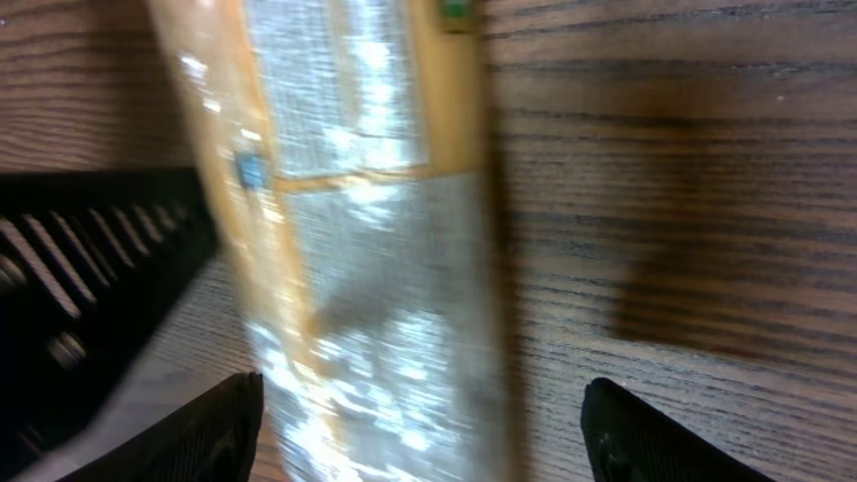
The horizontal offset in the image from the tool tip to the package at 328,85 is 2.3 cm to the left.
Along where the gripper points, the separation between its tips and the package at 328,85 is 3.6 cm.
